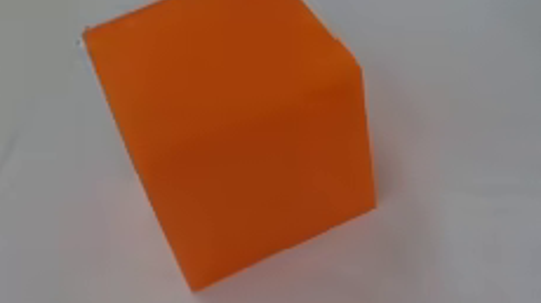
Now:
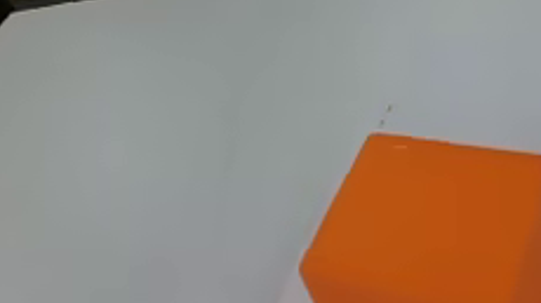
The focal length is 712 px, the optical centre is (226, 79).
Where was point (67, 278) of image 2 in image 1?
out of view
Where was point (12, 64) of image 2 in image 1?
out of view
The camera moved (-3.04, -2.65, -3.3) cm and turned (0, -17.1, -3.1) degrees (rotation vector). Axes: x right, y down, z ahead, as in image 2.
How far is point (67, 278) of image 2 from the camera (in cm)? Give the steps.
Match in image 1: out of view, so can't triangulate
Estimated depth ≈ 43.3 cm
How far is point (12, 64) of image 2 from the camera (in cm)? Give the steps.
Match in image 1: out of view, so can't triangulate
Estimated depth ≈ 67.7 cm
